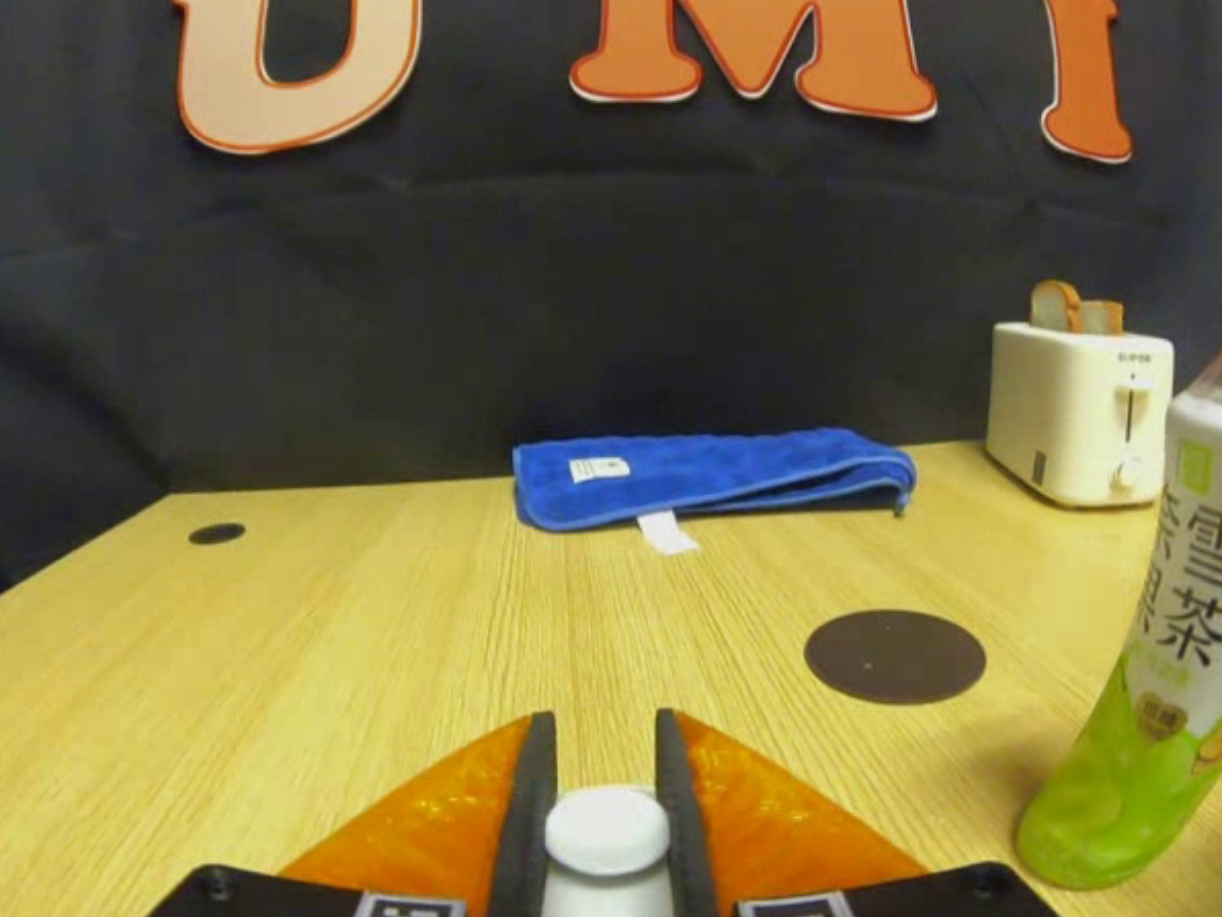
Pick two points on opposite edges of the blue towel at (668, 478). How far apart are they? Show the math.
Real span ≈ 35.3 cm
Endpoints: (518, 488), (911, 463)
Span in pixels = √((911 − 518)² + (488 − 463)²) = 394 px
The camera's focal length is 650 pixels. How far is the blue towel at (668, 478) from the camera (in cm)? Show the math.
Distance from the camera = focal length × real span ÷ span in pixels = 650 × 35.3 ÷ 394 = 58.2 cm
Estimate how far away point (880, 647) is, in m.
0.32
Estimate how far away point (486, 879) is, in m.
0.08
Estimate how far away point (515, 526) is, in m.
0.56
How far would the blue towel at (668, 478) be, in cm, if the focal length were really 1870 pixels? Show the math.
Distance from the camera = focal length × real span ÷ span in pixels = 1870 × 35.3 ÷ 394 = 167.5 cm
